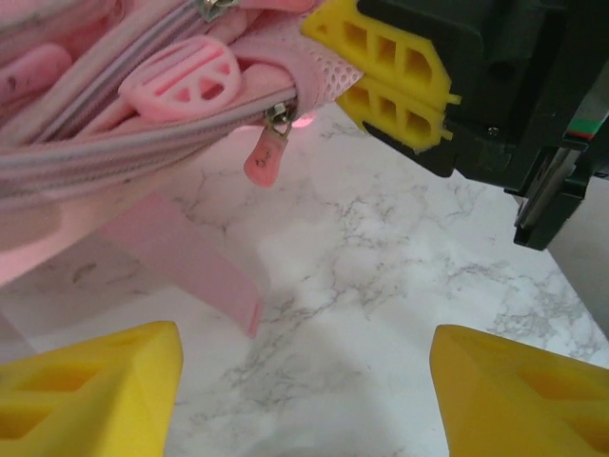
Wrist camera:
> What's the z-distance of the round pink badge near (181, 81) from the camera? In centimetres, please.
10.2 cm.
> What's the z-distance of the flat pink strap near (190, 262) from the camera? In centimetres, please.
24.4 cm.
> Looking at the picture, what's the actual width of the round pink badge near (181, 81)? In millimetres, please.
33 mm.
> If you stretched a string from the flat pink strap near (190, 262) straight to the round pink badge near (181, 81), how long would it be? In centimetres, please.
16.1 cm.
